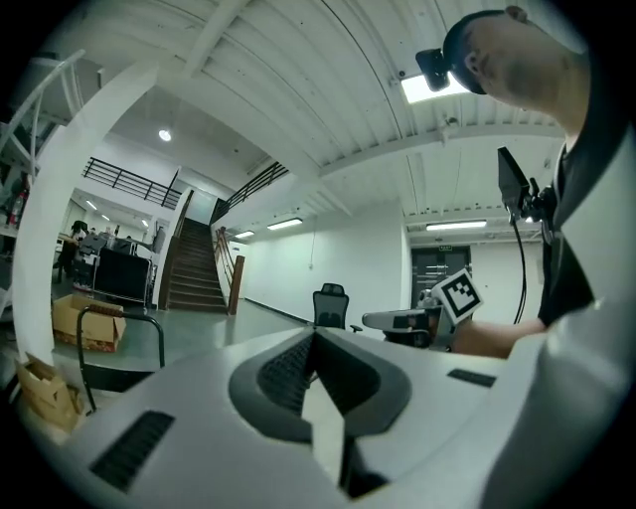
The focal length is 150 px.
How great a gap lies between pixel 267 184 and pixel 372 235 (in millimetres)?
2731

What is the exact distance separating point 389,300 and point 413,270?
2.832 m

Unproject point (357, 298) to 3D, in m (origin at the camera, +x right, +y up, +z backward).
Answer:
(0.769, -0.805, -2.623)

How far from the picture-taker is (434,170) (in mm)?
1666

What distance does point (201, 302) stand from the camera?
2597 mm

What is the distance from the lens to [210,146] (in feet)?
15.075

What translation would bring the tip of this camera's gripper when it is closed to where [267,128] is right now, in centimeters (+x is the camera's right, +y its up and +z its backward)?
(-56.0, 153.1, -130.0)

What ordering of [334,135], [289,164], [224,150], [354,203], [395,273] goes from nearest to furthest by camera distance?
[334,135], [289,164], [395,273], [354,203], [224,150]

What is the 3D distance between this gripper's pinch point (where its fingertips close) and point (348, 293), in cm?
280.2

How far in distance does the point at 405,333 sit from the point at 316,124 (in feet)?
6.687

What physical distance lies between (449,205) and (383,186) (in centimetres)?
151.3

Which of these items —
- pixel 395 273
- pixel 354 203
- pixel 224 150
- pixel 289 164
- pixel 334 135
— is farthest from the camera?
pixel 224 150

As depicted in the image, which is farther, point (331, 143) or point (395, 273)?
point (395, 273)

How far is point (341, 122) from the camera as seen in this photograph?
4.434 feet

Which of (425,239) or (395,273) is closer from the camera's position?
(395,273)

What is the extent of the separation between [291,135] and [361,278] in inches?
98.51

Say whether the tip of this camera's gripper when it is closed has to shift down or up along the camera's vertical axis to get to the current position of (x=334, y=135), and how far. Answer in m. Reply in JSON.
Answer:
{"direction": "up", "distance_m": 1.503}

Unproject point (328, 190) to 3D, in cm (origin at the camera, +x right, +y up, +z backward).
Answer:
(21.5, 103.8, -229.9)

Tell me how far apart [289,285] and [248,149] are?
5488mm

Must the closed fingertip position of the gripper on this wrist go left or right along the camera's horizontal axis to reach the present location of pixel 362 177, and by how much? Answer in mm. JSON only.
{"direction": "right", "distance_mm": 749}

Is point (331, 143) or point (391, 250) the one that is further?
point (391, 250)

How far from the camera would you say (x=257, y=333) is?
216.0cm

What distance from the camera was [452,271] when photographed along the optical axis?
357.9 centimetres

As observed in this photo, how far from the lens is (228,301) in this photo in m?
3.118

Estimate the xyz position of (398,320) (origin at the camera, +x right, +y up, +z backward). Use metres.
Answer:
(0.133, -0.105, -0.209)

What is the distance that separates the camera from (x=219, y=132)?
157.71 inches

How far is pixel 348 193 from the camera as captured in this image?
8.690 feet
